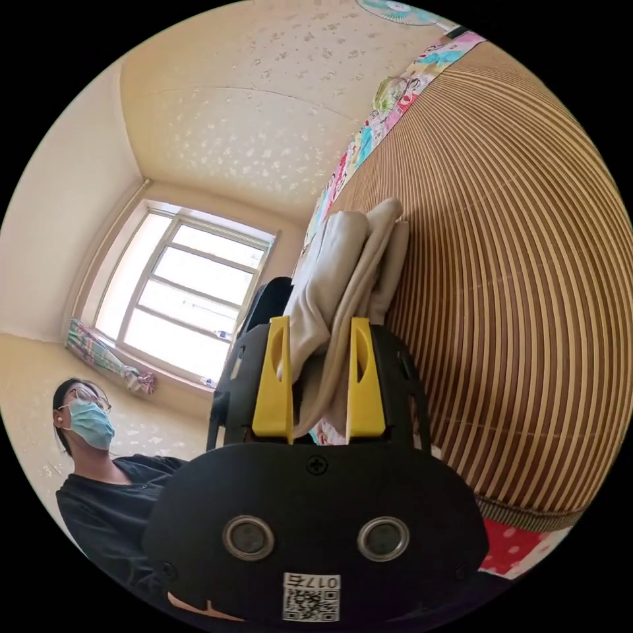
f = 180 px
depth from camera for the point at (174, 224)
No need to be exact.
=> Estimated at 2.2 metres.
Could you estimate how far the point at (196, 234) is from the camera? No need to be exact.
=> About 2.4 metres.
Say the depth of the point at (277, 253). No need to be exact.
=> The point at (277, 253) sits about 2.5 metres away.
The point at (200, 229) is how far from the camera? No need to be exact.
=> Depth: 2.4 metres.
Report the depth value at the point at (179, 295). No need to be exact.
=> Its depth is about 2.2 metres.
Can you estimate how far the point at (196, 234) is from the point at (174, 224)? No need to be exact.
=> That's roughly 0.5 metres.
